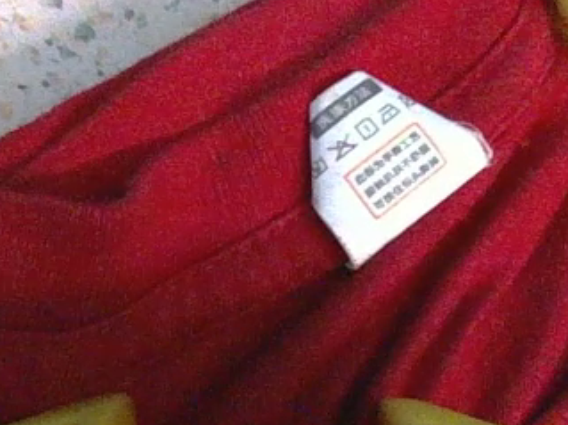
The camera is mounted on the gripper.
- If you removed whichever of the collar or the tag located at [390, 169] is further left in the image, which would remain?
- The tag
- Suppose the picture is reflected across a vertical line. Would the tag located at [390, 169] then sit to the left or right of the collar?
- Left
